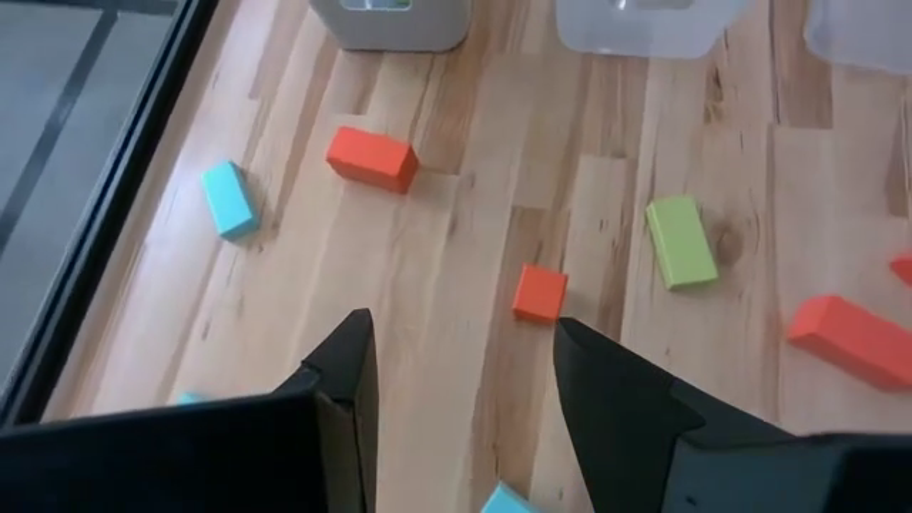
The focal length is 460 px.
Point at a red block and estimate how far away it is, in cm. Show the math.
Pixel: (862, 342)
Edge pixels: (844, 370), (872, 314)
Span in the image = √((872 - 844)² + (370 - 314)²) = 63 px
Physical span ≈ 3.8 cm
Depth = focal length × physical span / span in the image = 460 × 3.8 / 63 = 27.7 cm
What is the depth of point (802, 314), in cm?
29.3
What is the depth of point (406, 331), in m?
0.33
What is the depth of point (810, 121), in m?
0.34
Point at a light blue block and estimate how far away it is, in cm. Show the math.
Pixel: (232, 208)
Edge pixels: (209, 208), (248, 193)
Span in the image = √((248 - 209)² + (208 - 193)²) = 42 px
Physical span ≈ 3.2 cm
Depth = focal length × physical span / span in the image = 460 × 3.2 / 42 = 35.0 cm
